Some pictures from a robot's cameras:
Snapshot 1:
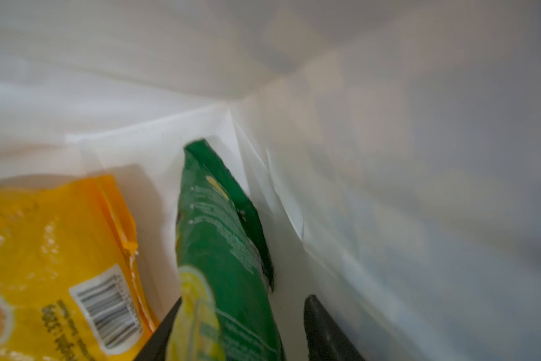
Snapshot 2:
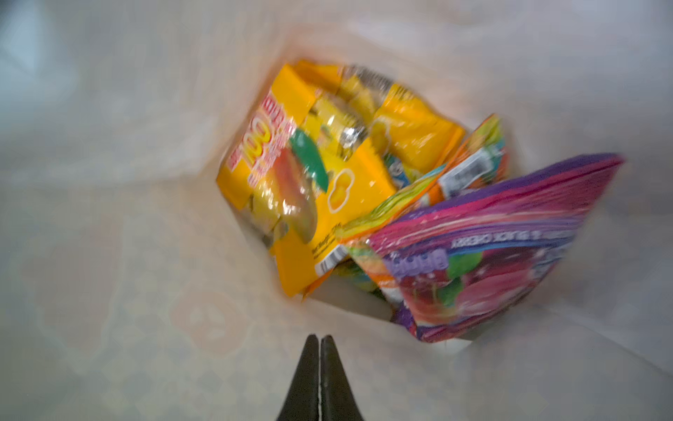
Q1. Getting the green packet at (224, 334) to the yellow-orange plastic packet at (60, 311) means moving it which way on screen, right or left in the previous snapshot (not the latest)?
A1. left

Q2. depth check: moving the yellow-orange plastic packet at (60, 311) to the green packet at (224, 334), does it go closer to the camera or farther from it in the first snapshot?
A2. closer

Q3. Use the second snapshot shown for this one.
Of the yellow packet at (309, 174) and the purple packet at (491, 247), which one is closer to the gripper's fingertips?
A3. the purple packet

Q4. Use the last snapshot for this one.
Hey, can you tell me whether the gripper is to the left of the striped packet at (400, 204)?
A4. yes

